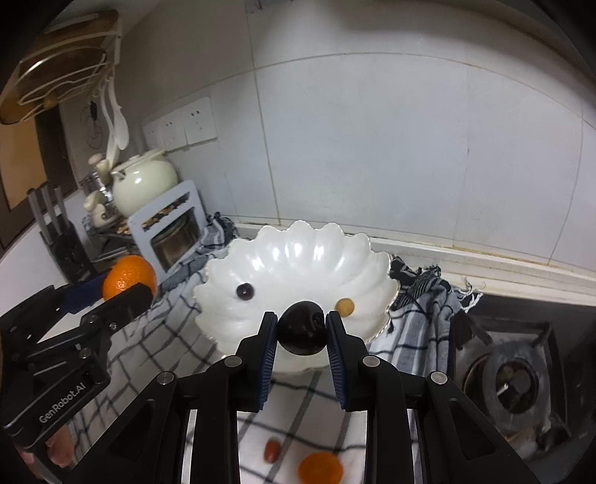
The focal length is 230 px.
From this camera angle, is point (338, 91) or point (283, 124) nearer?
point (338, 91)

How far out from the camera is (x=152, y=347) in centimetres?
29.7

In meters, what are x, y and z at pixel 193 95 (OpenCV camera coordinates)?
(-0.217, -0.322, 0.338)

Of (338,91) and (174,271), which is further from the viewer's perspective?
(174,271)

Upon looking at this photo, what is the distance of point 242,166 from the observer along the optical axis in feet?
1.355

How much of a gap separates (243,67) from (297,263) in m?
0.367

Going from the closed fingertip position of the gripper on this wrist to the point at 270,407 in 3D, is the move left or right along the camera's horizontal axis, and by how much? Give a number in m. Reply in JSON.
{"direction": "left", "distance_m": 0.038}

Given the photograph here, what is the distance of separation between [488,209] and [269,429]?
1.455 feet

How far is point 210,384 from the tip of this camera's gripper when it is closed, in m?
0.075

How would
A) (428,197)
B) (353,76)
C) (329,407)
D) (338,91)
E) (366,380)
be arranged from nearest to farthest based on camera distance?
1. (366,380)
2. (329,407)
3. (353,76)
4. (338,91)
5. (428,197)

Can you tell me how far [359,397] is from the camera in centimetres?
6.1

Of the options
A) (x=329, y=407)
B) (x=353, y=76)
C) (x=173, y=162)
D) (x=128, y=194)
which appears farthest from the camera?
(x=173, y=162)

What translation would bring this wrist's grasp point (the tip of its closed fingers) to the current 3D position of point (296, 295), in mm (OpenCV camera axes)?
(-9, 27, 231)

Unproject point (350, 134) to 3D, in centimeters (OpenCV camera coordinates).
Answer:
(7.5, -18.5, 30.8)

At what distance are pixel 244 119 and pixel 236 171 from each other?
4.34 inches

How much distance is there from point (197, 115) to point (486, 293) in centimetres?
63.7

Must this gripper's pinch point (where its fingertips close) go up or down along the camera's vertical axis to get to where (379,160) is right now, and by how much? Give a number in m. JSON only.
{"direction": "up", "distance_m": 0.183}

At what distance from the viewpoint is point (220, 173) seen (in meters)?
0.439

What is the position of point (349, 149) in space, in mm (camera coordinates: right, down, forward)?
(74, -165, 323)

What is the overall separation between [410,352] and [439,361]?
51mm

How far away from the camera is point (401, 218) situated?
0.361 metres

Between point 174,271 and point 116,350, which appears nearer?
point 116,350

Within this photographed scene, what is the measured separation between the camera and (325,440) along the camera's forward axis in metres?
0.186

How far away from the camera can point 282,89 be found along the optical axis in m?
0.294

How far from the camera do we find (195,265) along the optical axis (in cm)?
43.2

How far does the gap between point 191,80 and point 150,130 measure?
19.3 cm

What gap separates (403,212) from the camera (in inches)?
13.89
